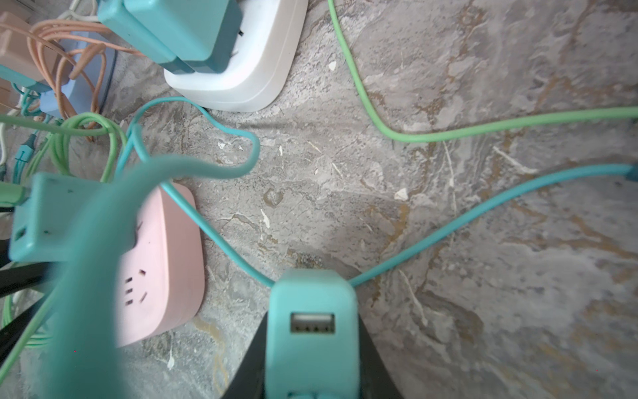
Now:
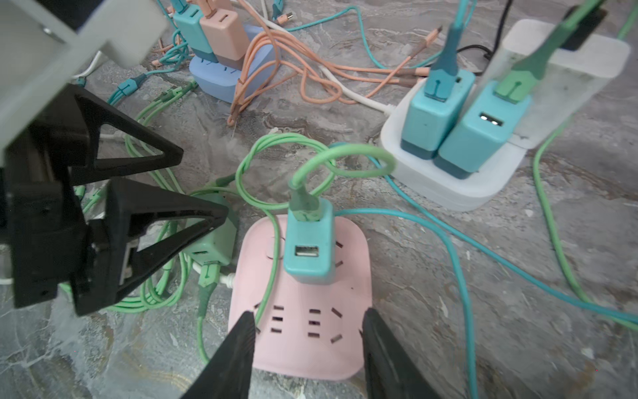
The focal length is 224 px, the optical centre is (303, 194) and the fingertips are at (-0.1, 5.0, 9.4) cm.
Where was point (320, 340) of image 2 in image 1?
[134, 305]
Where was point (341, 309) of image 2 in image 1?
[144, 267]
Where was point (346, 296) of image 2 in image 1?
[146, 251]
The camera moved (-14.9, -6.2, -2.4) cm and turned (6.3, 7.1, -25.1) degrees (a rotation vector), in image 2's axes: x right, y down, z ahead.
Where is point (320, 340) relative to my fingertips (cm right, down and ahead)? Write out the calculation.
In image 1: (134, 305)
Lens distortion: small
With the camera's turn undone = (134, 305) rotated by (-6.3, -7.1, 25.1) degrees = (32, 247)
Shift in x = 32 - 320 = -288 px
Pixels from centre = 32 - 303 = -271 px
Depth = (focal length * move right - pixels from centre * move ahead) / shift = (224 * (-14.9) - (-271) * (-2.4)) / (-288) = (-3337.6 - 650.4) / (-288) = -3988 / (-288) = 13.8 cm
Right of the camera ≈ 1.1 cm
Down from the camera ≈ 8.4 cm
From the fingertips = (right, down, depth) - fingertips = (1.1, 8.4, 13.8) - (-0.1, 5.0, 9.4) = (1.2, 3.4, 4.4) cm
Is that point where the fingertips would close? no
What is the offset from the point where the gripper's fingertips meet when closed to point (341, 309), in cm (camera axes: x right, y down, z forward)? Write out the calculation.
In image 1: (144, 267)
Lens distortion: small
With the camera's turn undone = (144, 267) rotated by (-6.3, -7.1, 25.1) degrees = (69, 211)
Shift in x = 69 - 341 = -272 px
Pixels from centre = 69 - 303 = -234 px
Depth = (focal length * move right - pixels from centre * move ahead) / shift = (224 * (-14.9) - (-234) * (-2.4)) / (-272) = (-3337.6 - 561.6) / (-272) = -3899.2 / (-272) = 14.3 cm
Right of the camera ≈ 2.4 cm
Down from the camera ≈ 6.9 cm
From the fingertips = (right, down, depth) - fingertips = (2.4, 6.9, 14.3) - (-0.1, 5.0, 9.4) = (2.5, 1.9, 4.9) cm
Is that point where the fingertips would close? no
